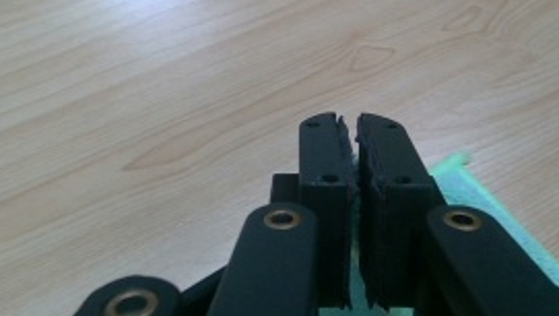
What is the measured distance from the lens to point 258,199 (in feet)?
0.657

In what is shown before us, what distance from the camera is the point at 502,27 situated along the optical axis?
26.6 centimetres

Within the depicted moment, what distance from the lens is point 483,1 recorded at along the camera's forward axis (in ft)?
0.910

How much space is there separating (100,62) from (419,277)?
206mm

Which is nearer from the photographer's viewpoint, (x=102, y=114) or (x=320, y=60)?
(x=102, y=114)

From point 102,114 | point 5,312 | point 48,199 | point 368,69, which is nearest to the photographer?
point 5,312

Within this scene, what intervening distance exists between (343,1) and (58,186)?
185 millimetres

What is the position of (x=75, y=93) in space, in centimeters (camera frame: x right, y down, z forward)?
(-9.8, -3.1, 22.6)

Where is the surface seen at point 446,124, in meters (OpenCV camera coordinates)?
(0.087, -0.017, 0.225)

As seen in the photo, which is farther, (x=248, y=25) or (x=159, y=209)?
(x=248, y=25)

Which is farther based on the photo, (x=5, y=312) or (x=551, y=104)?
(x=551, y=104)

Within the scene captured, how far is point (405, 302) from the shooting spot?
0.086 meters

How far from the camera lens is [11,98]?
0.223 meters

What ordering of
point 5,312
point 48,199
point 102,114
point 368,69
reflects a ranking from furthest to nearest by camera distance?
point 368,69 > point 102,114 > point 48,199 > point 5,312

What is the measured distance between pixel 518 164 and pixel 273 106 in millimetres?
127

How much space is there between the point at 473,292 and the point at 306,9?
0.231 metres

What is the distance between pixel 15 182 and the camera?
20.0 cm

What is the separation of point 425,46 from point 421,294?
0.666 feet

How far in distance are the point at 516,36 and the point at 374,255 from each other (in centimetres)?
23.6

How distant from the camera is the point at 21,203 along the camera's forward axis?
0.196 m

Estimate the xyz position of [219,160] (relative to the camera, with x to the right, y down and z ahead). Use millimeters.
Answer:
(-27, 1, 210)

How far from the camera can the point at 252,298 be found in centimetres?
6.1

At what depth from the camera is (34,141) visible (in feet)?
0.693
